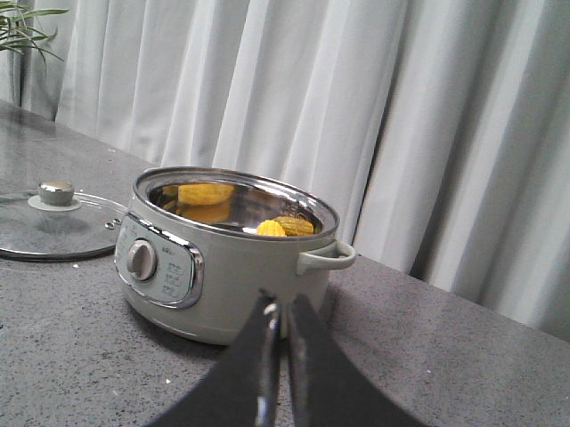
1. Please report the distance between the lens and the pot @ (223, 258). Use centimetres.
40.6 cm
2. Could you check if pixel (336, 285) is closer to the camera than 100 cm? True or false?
True
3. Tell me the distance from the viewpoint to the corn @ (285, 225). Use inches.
22.9 in
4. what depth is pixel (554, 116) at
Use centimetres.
66.8 cm
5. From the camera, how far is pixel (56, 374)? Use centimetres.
37.4 cm
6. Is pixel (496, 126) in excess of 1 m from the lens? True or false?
False
